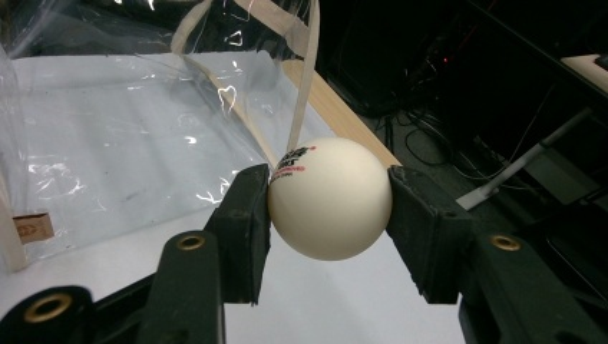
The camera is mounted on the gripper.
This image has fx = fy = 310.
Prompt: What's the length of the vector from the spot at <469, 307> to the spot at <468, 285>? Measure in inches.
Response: 0.2 inches

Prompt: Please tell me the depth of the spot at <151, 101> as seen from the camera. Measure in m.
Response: 0.381 metres

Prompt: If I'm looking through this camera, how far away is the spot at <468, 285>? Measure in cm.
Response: 7.1 centimetres

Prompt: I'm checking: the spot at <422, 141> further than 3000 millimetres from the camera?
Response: No

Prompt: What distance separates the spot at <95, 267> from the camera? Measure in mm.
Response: 246 millimetres

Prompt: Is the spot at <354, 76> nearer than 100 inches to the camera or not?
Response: Yes

